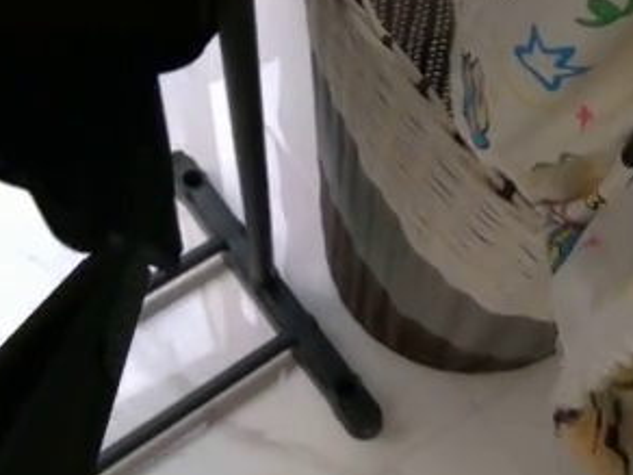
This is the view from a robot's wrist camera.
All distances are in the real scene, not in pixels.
What is the direct line distance between the spot at pixel (x=174, y=298) and the spot at pixel (x=386, y=174)? About 37.7cm.
Estimate depth: the spot at pixel (x=115, y=465). About 68.8cm.
Find the real distance, not the image one, between the spot at pixel (x=115, y=465) and the spot at pixel (x=207, y=326). About 16.7cm.
Compared to the spot at pixel (x=525, y=343), how much farther from the lens is the spot at pixel (x=207, y=326)? About 17.7cm.
Check if the spot at pixel (x=386, y=174) is closer to camera than the spot at pixel (x=454, y=133). Write 1 for yes and 0 for no. 0
Is the spot at pixel (x=174, y=298) in excess of 50cm from the lens? Write 1 for yes and 0 for no. 1
In the actual world, the spot at pixel (x=525, y=343) is how far from the spot at pixel (x=350, y=63)? About 28.6cm.
From where this photo was taken, how far away is the spot at pixel (x=350, y=63)? About 45.9cm.
